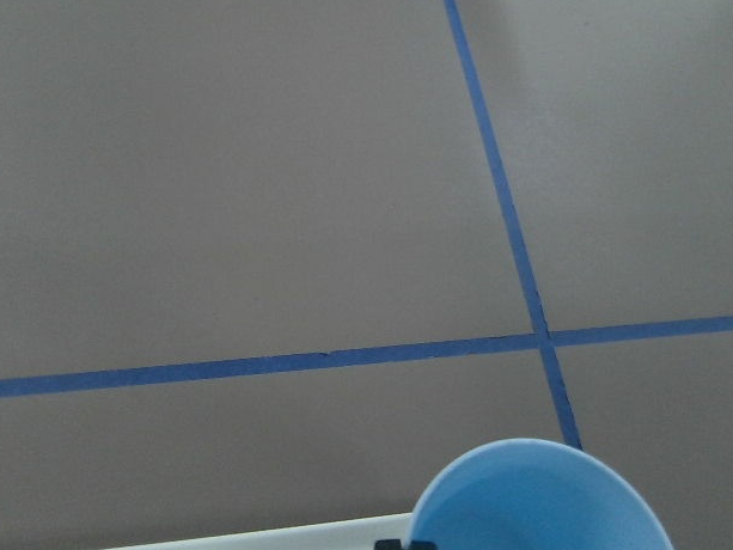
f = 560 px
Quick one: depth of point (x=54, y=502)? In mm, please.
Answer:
The camera is 270 millimetres from point (x=54, y=502).
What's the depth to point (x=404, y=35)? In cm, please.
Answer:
The camera is 45.1 centimetres from point (x=404, y=35).
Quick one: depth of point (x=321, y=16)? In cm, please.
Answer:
I'd say 45.0 centimetres.
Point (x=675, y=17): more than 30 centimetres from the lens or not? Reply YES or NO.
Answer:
YES
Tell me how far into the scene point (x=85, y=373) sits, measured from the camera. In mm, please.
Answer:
It's 300 millimetres away.
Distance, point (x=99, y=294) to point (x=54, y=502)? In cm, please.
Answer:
Approximately 11.2 centimetres.
